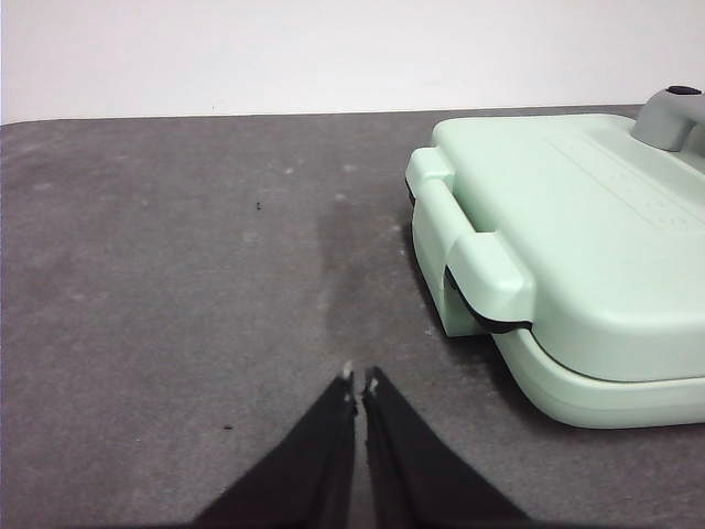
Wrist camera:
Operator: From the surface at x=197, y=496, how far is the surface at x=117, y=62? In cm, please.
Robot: about 57.7 cm
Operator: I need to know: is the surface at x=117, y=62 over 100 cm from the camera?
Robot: no
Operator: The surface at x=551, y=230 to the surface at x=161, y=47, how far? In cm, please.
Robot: about 56.0 cm
